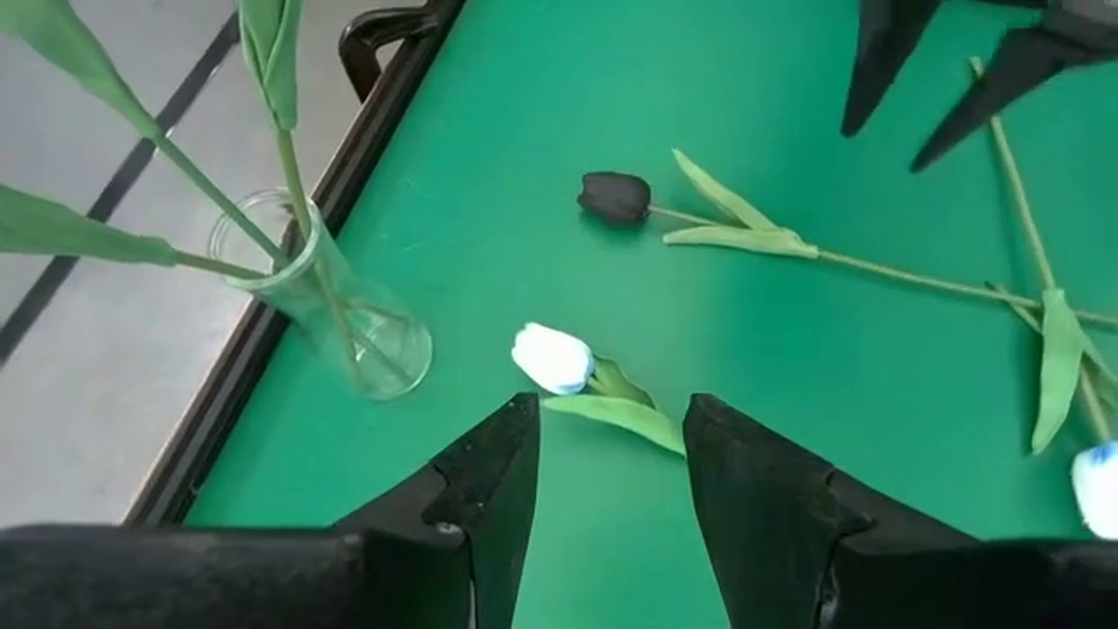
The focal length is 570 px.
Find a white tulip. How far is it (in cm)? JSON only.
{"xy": [552, 357], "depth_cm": 32.7}
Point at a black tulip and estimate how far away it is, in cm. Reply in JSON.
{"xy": [615, 198], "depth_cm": 37.4}
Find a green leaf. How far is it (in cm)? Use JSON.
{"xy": [731, 203], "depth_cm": 37.3}
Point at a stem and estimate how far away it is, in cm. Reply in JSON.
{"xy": [165, 145], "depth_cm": 21.0}
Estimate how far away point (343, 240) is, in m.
0.407
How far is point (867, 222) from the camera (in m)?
0.382
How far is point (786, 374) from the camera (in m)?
0.343
